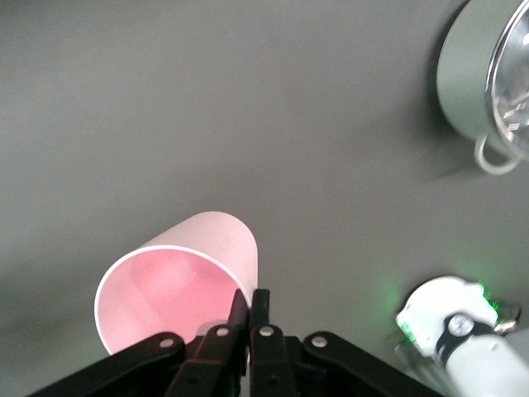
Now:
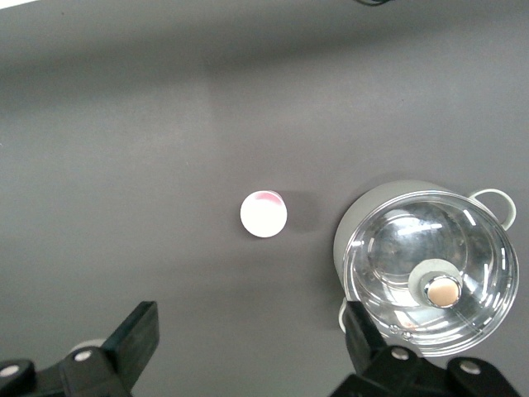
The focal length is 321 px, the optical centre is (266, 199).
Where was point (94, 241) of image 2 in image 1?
[146, 172]
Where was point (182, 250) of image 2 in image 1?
[255, 146]
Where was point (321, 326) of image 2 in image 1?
[426, 178]
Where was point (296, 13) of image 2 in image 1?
out of view
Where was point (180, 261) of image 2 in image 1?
[256, 160]
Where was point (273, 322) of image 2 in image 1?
[374, 192]
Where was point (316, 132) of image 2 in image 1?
out of view
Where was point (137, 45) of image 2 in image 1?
out of view
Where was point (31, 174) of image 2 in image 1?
[32, 116]
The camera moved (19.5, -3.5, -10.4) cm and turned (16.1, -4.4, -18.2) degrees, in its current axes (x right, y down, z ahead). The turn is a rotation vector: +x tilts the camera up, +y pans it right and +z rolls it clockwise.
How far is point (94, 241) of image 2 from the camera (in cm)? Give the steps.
Same point in image 1: (146, 172)
Lens distortion: small
With the camera's turn undone = (146, 172) rotated by (-16.1, 4.4, 18.2) degrees = (173, 229)
Disparity in x = 173 - 94 = 79 px
Pixels from centre = 173 - 266 = -93 px
Depth = (focal length * move right - pixels from centre * move ahead) / disparity = (321 * 19.5 - (-93) * (-10.4)) / 79 = (6259.5 - 967.2) / 79 = 5292.3 / 79 = 67.0 cm
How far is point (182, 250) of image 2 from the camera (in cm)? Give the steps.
Same point in image 1: (255, 146)
Lens distortion: small
With the camera's turn undone = (255, 146) rotated by (-16.1, 4.4, 18.2) degrees = (282, 239)
Disparity in x = 282 - 182 = 100 px
Pixels from centre = 282 - 266 = 16 px
Depth = (focal length * move right - pixels from centre * move ahead) / disparity = (321 * 19.5 - 16 * (-10.4)) / 100 = (6259.5 - (-166.4)) / 100 = 6425.9 / 100 = 64.3 cm
